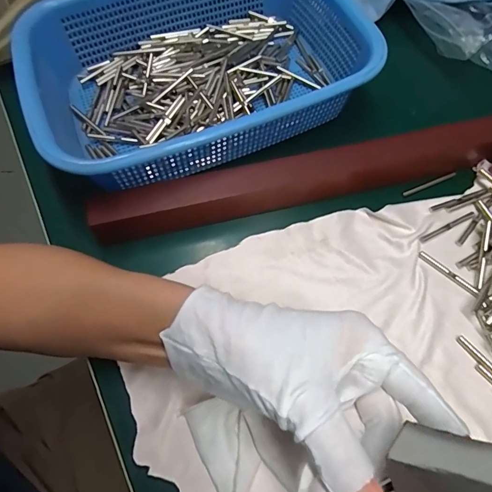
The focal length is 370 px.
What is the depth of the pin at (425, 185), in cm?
32.1
